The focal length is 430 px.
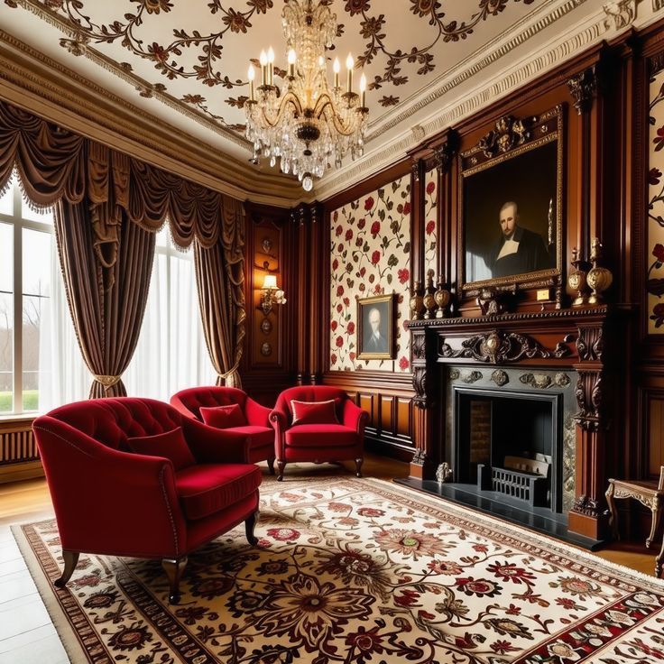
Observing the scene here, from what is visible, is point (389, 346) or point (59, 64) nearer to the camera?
point (59, 64)

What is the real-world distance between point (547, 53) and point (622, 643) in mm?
3758

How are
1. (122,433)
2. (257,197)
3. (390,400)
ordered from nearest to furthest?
(122,433)
(390,400)
(257,197)

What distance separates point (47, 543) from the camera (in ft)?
8.89

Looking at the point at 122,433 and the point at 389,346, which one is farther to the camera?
the point at 389,346

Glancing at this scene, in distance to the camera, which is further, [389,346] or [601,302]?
[389,346]

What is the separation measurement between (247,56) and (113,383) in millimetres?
3232

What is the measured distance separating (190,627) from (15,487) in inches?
113

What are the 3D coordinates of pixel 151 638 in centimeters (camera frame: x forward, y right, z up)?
(179, -76, -129)

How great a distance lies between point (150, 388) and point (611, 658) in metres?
4.52

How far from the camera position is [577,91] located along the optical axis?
3.09 meters

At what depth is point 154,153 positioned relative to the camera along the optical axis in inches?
183

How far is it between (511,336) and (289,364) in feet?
11.3

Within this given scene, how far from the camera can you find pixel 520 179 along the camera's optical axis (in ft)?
11.7

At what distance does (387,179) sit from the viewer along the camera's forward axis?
16.5ft

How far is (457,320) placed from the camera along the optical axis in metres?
3.79

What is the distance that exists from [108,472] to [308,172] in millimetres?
2316

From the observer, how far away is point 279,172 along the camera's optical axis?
5.82 metres

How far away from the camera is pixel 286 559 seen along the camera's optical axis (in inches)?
97.7

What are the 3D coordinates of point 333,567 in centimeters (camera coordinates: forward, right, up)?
(240, 1, -132)

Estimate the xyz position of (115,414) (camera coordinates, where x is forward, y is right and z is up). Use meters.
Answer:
(2.58, -1.31, -0.50)

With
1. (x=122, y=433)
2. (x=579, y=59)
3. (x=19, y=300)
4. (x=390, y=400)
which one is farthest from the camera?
(x=390, y=400)

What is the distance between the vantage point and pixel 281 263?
619cm
